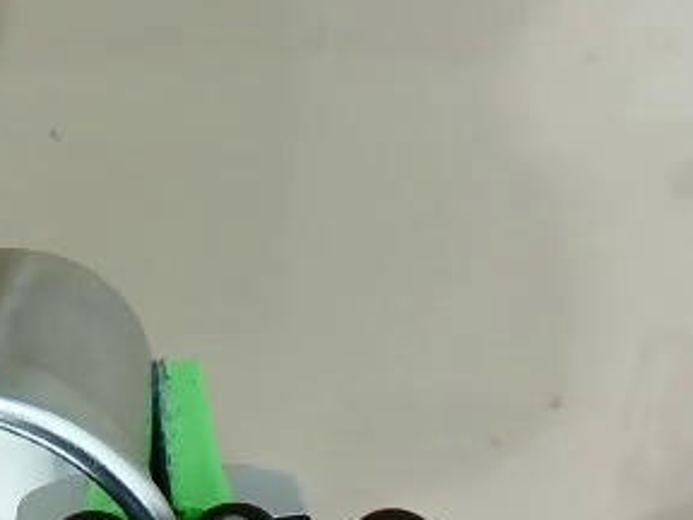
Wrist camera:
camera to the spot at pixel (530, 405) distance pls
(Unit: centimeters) 28.9 cm
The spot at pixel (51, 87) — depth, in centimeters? 23.5 cm
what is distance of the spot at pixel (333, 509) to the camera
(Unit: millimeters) 298 mm
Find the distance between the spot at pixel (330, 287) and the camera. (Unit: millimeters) 267 mm
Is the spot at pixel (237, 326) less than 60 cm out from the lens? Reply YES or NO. YES
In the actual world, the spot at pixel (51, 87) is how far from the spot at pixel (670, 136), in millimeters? 187 mm
